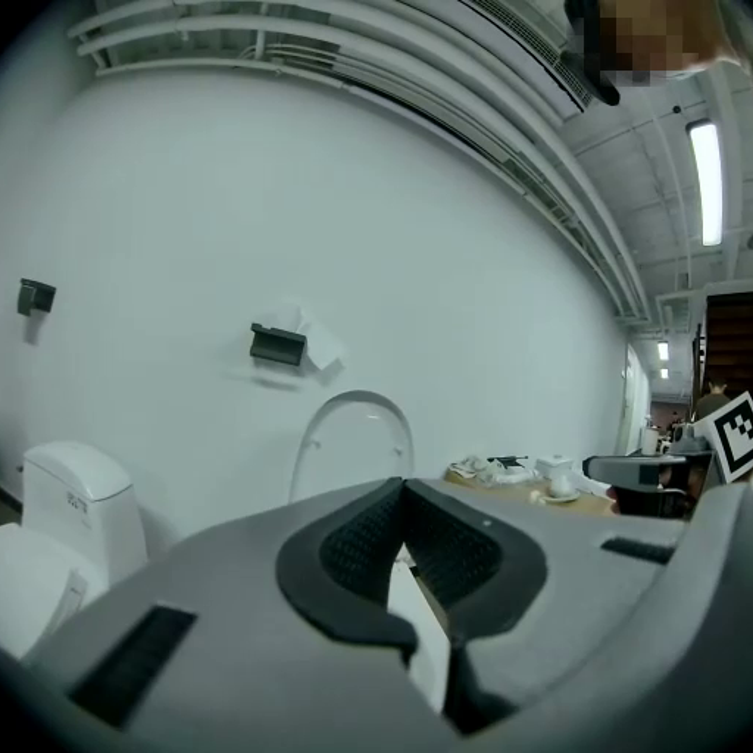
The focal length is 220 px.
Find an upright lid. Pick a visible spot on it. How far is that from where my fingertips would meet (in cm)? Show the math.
Where the fingertips would meet: pixel (419, 475), depth ≈ 11.0 cm
Upright lid: pixel (353, 441), depth ≈ 65.1 cm
Ahead = object depth − fingertip depth = 65.1 − 11.0 = 54.1 cm
Right of the fingertips ≈ -16.2 cm
Down from the fingertips ≈ 15.6 cm
Distance = √(ahead² + right² + down²) = √(54.1² + (-16.2)² + 15.6²) = 58.6 cm
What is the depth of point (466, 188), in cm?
113.1
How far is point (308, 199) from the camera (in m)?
0.733
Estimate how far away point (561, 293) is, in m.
1.619
